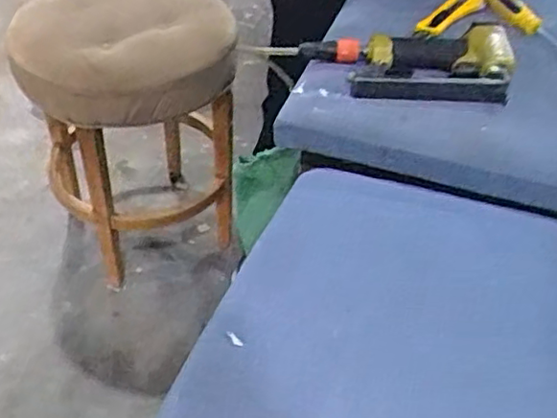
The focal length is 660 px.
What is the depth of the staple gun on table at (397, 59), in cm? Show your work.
Edges: (299, 55), (515, 63)
Real size ≈ 25.8 cm
Size in the image = √((515 - 299)² + (63 - 55)²) = 216 px
Distance = focal length · real size / size in the image = 660 · 25.8 / 216 = 78.8 cm
